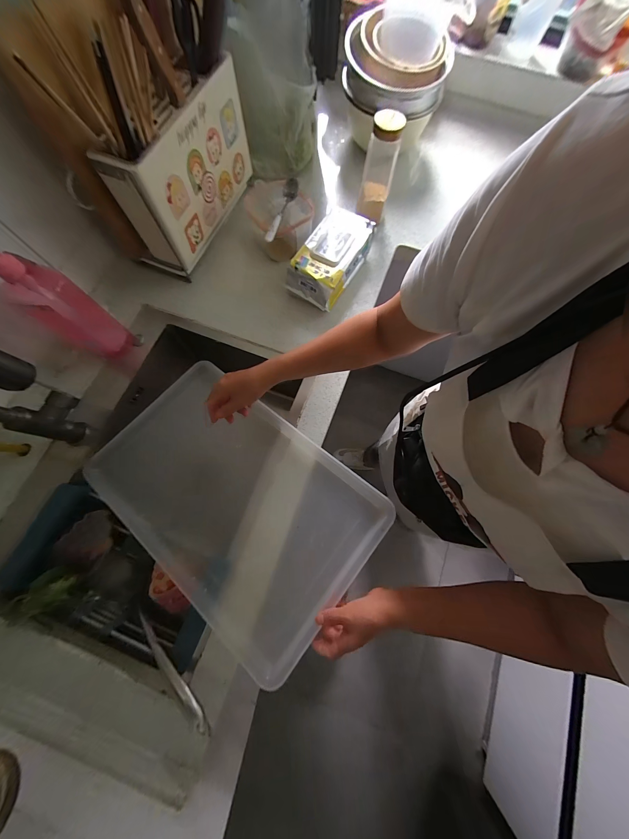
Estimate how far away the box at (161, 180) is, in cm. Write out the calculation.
Opposite edges: (93, 168), (234, 68)
True size ≈ 37.2 cm
Size in the image = √((234 − 93)² + (168 − 68)²) = 173 px
Focal length ≈ 260 px
Distance = focal length × true size / size in the image = 260 × 37.2 / 173 = 55.9 cm
